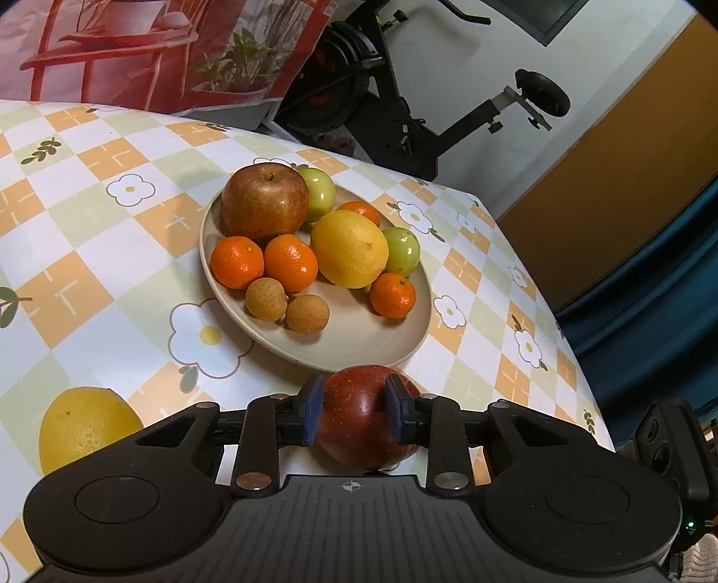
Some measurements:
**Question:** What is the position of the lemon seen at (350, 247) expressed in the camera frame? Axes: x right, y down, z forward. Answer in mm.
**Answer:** (-1, -39, 231)

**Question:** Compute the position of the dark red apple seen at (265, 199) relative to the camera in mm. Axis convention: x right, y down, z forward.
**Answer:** (-57, -69, 211)

